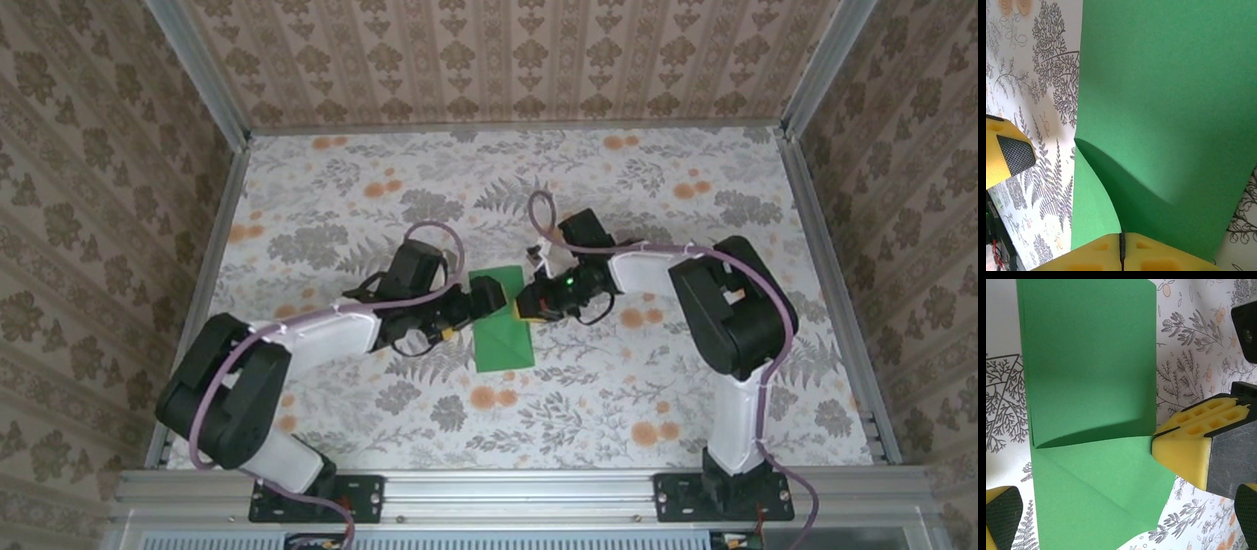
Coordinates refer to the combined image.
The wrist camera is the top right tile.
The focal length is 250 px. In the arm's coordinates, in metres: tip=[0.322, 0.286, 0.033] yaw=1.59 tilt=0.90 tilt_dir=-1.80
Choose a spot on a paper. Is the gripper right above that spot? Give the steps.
Paper: pixel (1187, 95)
Spot straight below the gripper: (1158, 226)
Offset right in the image ≈ 0.012 m
Offset up in the image ≈ 0.055 m
Image right, in the arm's axes = (cos(yaw), sin(yaw)) = (cos(1.59), sin(1.59)) = (-0.019, 1.000)
Image up, in the arm's axes = (-sin(yaw), cos(yaw)) = (-1.000, -0.019)
Move = offset right × image right + offset up × image up = 0.012 × (-0.019, 1.000) + 0.055 × (-1.000, -0.019) = (-0.055, 0.011) m
Goal = tip + move = (0.322, 0.286) + (-0.055, 0.011) = (0.267, 0.297) m
Length of the move = √((-0.055)² + 0.011²) = 0.056 m
Lined up (within 0.02 m)? 0.056 ≥ 0.02, so no
